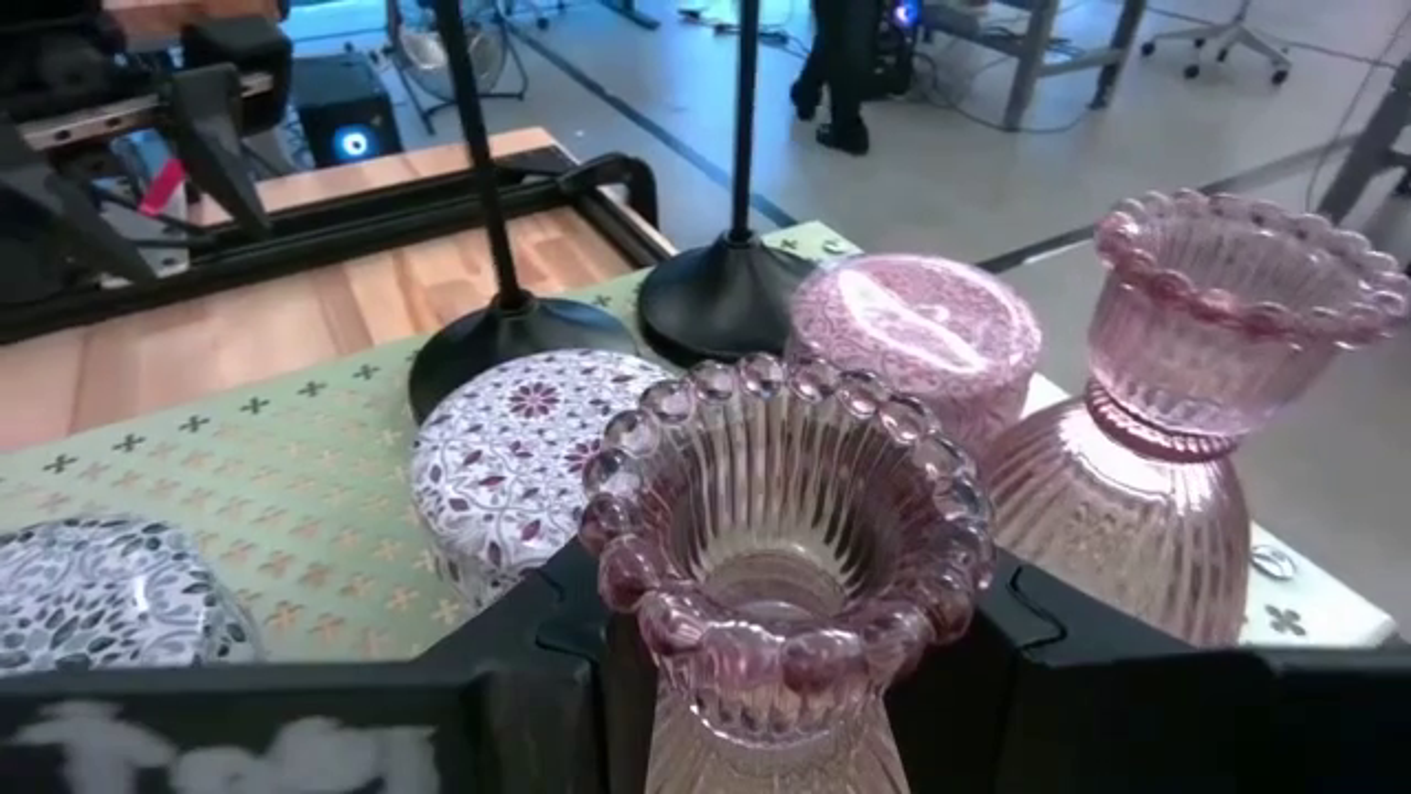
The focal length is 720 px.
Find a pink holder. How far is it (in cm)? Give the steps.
Position in the image: (913, 318)
Edges: (815, 276), (1025, 387)
Apparent size = sqrt((1025 - 815)**2 + (387 - 276)**2) = 238 px
Physical size ~ 6.0 cm
Depth = focal length * physical size / apparent size = 720 * 6.0 / 238 = 18.2 cm
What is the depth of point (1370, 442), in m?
1.584
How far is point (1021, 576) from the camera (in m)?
0.073
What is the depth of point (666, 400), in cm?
8.2
